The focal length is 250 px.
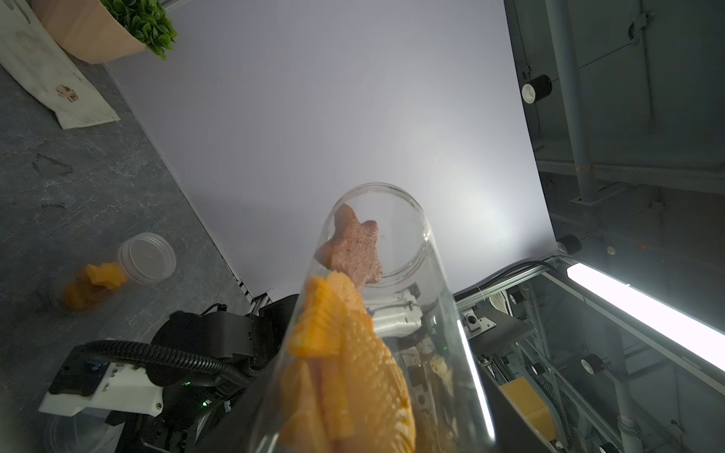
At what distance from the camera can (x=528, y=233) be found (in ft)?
2.62

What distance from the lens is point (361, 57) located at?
2.105 feet

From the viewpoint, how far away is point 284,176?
0.70m

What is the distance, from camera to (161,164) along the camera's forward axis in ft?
1.93

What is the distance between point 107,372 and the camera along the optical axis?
0.21 meters

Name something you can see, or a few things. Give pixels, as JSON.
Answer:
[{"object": "brown star cookie", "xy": [353, 247]}]

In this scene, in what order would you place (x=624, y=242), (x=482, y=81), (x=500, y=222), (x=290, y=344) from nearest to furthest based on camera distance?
1. (x=290, y=344)
2. (x=482, y=81)
3. (x=500, y=222)
4. (x=624, y=242)

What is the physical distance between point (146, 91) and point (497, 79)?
0.88m

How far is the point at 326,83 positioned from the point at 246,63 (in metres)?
0.20

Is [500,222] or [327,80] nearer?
[327,80]

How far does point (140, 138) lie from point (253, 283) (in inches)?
17.07

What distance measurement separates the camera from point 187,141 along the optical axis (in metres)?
0.65

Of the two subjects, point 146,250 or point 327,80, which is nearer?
point 146,250

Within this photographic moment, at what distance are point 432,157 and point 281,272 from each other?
548 mm

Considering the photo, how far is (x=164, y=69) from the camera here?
60.4 centimetres

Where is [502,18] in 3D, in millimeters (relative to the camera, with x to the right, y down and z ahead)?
(345, -486, 643)

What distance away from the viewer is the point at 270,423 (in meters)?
0.07

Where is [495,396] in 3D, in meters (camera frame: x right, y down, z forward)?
(0.036, 0.045, 0.071)
